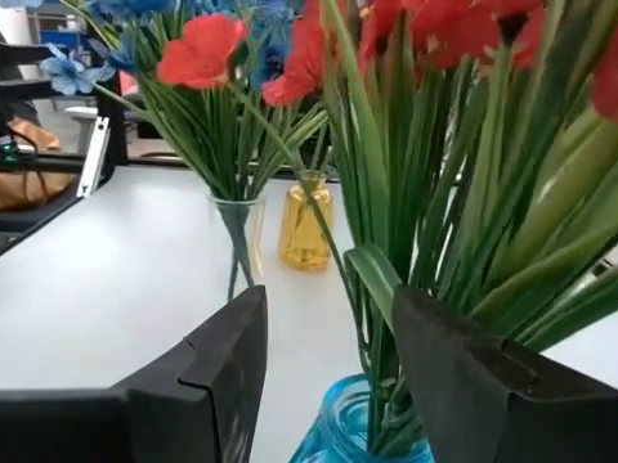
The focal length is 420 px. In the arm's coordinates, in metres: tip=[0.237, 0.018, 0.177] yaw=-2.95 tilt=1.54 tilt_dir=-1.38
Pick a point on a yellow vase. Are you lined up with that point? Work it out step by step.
Yellow vase: pixel (304, 246)
Going straight down, the gripper lands: below the picture
Error right in the picture ≈ 0.013 m
Error up in the picture ≈ 0.351 m
Picture right, in the arm's axes = (cos(yaw), sin(yaw)) = (cos(-2.95), sin(-2.95)) = (-0.982, -0.190)
Picture up, in the arm's axes = (-sin(yaw), cos(yaw)) = (0.190, -0.982)
Move = error right × picture right + error up × picture up = 0.013 × (-0.982, -0.190) + 0.351 × (0.190, -0.982) = (0.054, -0.347) m
Target = tip + move = (0.237, 0.018) + (0.054, -0.347) = (0.291, -0.329) m
Distance to move = √(0.054² + (-0.347)²) = 0.351 m
Lined up (within 0.02 m)? 0.351 ≥ 0.02, so no
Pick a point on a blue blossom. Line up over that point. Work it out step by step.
Blue blossom: pixel (75, 77)
Going straight down, the gripper lands: below the picture
Error right in the picture ≈ -0.174 m
Error up in the picture ≈ 0.233 m
Picture right, in the arm's axes = (cos(yaw), sin(yaw)) = (cos(-2.95), sin(-2.95)) = (-0.982, -0.190)
Picture up, in the arm's axes = (-sin(yaw), cos(yaw)) = (0.190, -0.982)
Move = error right × picture right + error up × picture up = -0.174 × (-0.982, -0.190) + 0.233 × (0.190, -0.982) = (0.215, -0.196) m
Target = tip + move = (0.237, 0.018) + (0.215, -0.196) = (0.452, -0.178) m
Distance to move = √(0.215² + (-0.196)²) = 0.291 m
Lined up to begin with (within 0.02 m)? 0.291 ≥ 0.02, so no
